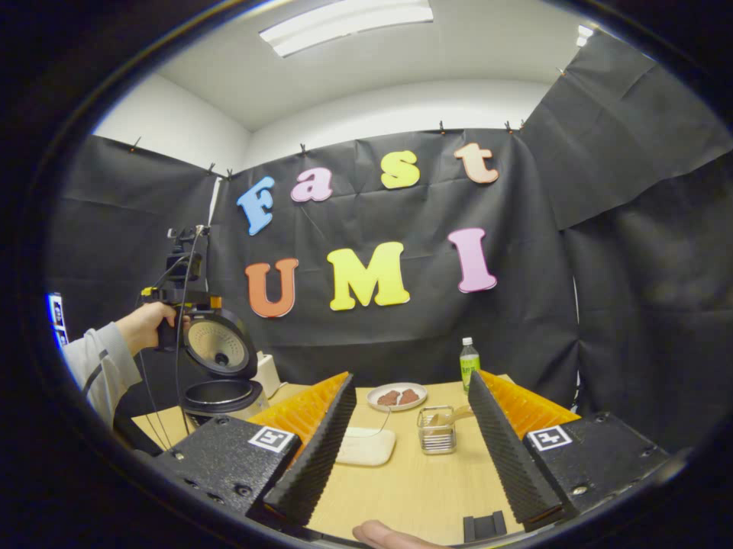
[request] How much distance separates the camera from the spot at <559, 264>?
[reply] Roughly 806 millimetres
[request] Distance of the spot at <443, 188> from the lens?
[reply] Roughly 1027 millimetres
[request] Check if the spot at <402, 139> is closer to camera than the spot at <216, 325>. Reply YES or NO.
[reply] NO
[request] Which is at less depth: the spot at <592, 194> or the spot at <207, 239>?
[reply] The spot at <592, 194>
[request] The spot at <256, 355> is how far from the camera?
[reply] Roughly 585 millimetres
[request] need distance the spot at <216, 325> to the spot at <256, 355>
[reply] Roughly 143 millimetres
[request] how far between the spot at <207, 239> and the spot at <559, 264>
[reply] Roughly 1792 millimetres
